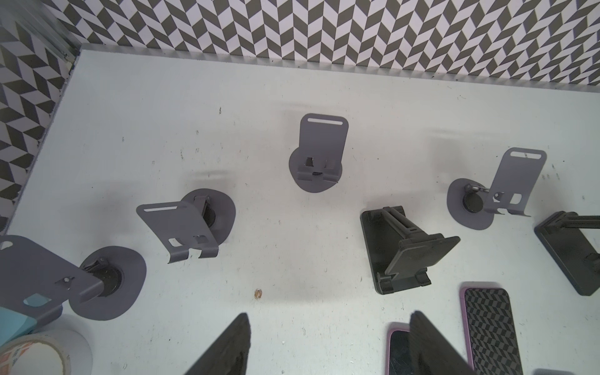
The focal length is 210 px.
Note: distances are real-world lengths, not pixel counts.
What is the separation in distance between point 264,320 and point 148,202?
0.228 m

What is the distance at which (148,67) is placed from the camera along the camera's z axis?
0.365 metres

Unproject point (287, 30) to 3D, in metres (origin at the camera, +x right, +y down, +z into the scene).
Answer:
(-0.059, -0.289, 0.374)

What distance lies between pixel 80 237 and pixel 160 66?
0.930 ft

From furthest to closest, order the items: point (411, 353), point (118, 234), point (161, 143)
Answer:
point (161, 143)
point (118, 234)
point (411, 353)

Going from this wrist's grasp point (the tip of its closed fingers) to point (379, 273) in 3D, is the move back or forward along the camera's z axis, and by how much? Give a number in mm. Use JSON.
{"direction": "forward", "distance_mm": 187}

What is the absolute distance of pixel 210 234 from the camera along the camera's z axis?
259mm

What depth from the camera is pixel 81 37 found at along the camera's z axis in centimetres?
38.6

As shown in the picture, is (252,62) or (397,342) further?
(252,62)

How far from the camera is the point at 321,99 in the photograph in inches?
15.09

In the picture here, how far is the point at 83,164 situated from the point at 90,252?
0.124m

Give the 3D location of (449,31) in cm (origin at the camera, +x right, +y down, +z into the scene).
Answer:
(23.0, -29.2, 38.0)

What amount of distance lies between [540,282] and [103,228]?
64.8 cm

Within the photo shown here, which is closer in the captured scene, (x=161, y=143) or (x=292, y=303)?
(x=292, y=303)

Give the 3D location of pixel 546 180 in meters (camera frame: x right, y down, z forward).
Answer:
(0.408, -0.043, 0.382)

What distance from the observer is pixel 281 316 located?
0.279 metres

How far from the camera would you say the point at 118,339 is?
254mm

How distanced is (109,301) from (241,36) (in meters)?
0.433

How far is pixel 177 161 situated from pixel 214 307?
210 mm

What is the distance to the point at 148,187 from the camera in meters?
0.308

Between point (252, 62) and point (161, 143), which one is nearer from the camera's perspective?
point (161, 143)

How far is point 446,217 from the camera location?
1.123 ft

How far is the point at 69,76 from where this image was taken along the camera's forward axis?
34.4 centimetres

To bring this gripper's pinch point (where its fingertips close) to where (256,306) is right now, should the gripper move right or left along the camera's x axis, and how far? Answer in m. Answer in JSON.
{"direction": "left", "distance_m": 0.085}

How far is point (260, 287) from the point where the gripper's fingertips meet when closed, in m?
0.216

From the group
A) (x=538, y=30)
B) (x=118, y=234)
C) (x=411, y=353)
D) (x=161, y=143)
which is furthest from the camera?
(x=538, y=30)

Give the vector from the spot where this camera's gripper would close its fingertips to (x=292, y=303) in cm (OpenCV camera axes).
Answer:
(-3.9, 7.6, 19.0)
